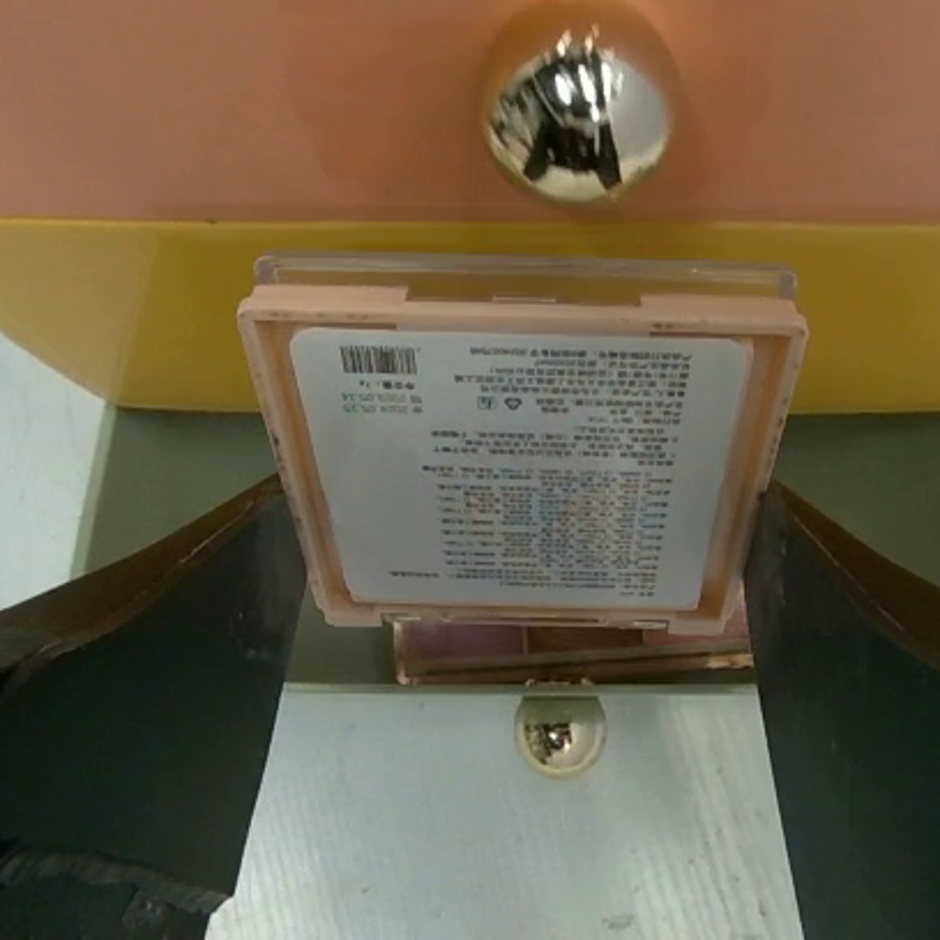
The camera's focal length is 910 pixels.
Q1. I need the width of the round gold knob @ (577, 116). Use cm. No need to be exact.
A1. 2 cm

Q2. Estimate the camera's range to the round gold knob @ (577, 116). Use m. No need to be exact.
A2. 0.09 m

